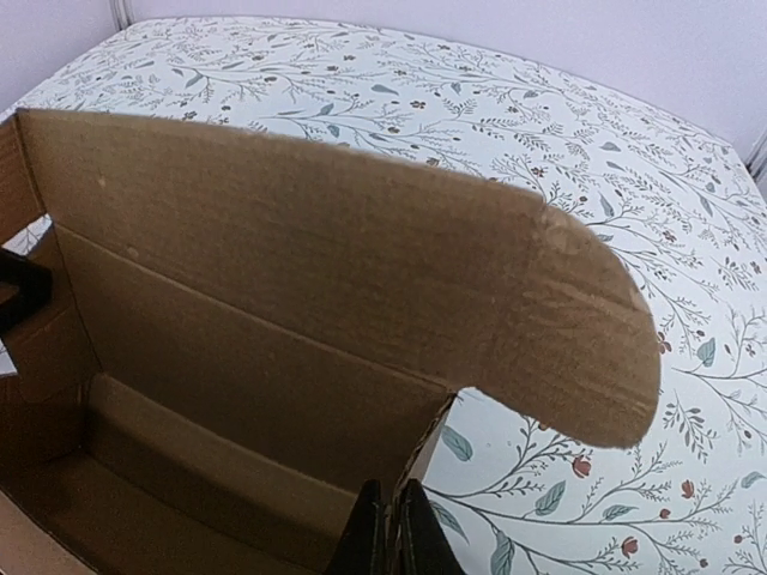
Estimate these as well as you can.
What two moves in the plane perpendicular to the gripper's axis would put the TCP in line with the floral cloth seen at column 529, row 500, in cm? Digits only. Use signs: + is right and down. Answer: 7.2, 8.8
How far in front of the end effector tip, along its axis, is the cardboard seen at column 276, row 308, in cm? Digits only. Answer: 3.6
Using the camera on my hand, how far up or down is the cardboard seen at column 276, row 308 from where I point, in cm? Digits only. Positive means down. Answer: -3.4
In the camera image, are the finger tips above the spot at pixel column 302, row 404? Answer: no
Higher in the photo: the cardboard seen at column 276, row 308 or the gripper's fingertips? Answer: the cardboard seen at column 276, row 308
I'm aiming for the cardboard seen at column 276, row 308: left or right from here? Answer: left
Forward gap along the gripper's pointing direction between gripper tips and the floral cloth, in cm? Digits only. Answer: 5.5
